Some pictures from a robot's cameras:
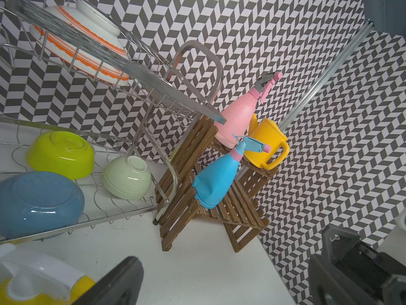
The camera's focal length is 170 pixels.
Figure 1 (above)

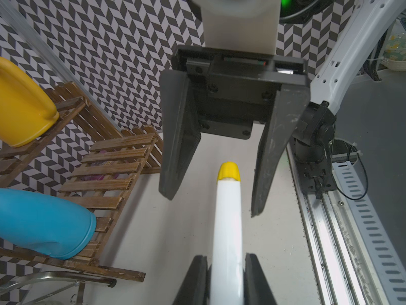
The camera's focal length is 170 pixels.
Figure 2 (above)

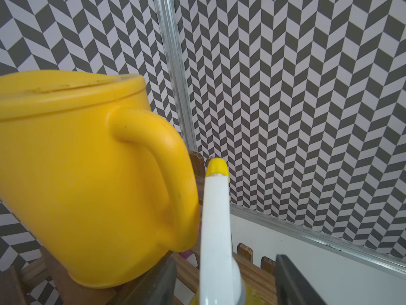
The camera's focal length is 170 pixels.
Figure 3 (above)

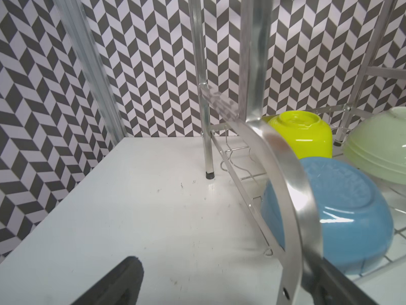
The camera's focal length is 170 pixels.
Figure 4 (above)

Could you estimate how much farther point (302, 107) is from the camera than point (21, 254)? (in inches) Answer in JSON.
{"value_in": 8.8}
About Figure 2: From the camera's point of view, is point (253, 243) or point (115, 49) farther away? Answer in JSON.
{"value": "point (115, 49)"}
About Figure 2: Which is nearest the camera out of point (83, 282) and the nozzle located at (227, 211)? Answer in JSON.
{"value": "nozzle located at (227, 211)"}
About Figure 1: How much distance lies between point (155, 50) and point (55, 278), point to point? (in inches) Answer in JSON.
{"value_in": 20.3}
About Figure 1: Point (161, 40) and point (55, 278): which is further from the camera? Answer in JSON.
{"value": "point (161, 40)"}
